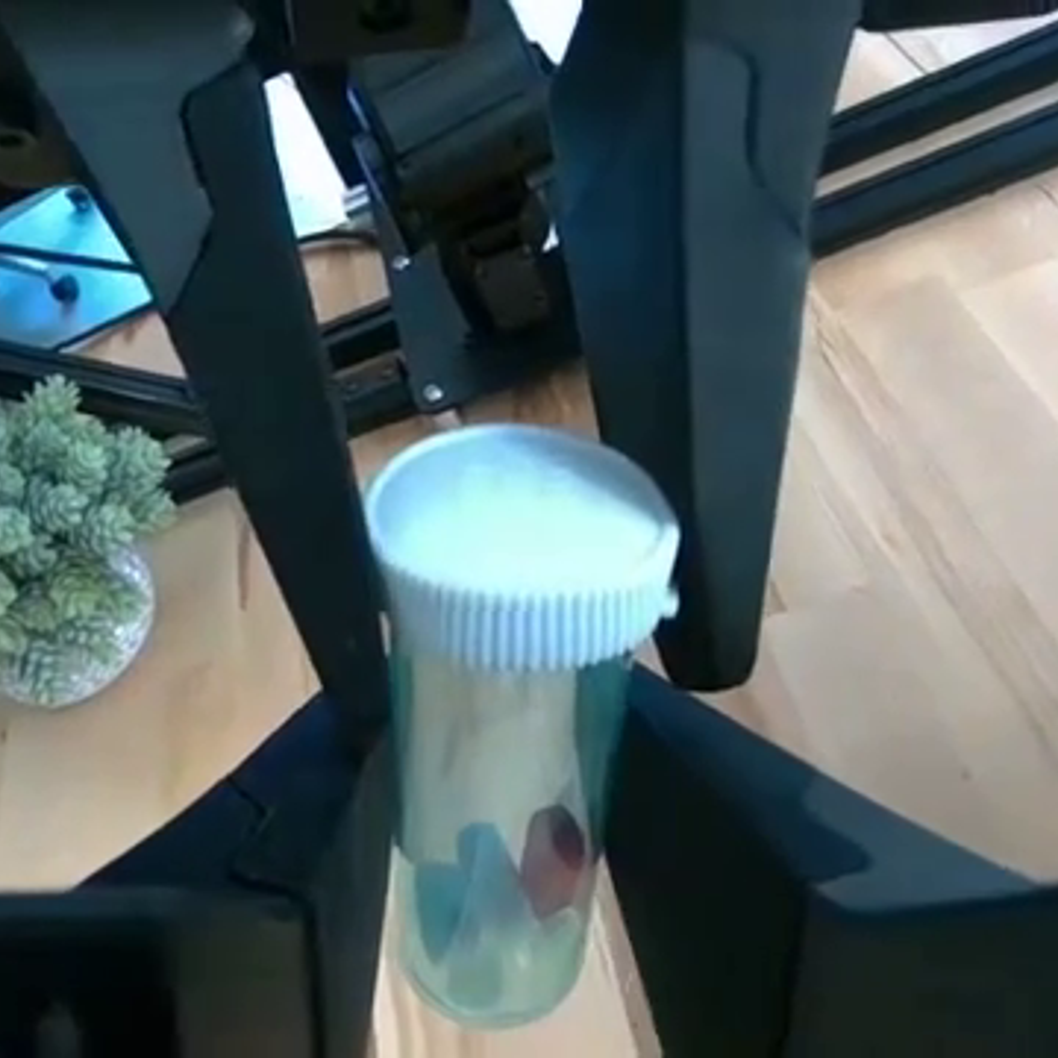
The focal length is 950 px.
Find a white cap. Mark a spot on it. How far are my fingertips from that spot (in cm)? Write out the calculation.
Where the fingertips would meet: pixel (504, 692), depth: about 10.9 cm
White cap: pixel (521, 524), depth: about 8.0 cm
Forward = object depth - fingertip depth = 8.0 - 10.9 = -2.9 cm
Right of the fingertips: about -0.1 cm
Down from the fingertips: about -1.9 cm
Distance = sqrt(forward^2 + right^2 + down^2) = sqrt((-2.9)^2 + (-0.1)^2 + (-1.9)^2) = 3.5 cm
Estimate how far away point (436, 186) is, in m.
0.395
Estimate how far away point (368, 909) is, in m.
0.082
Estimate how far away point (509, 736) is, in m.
0.082
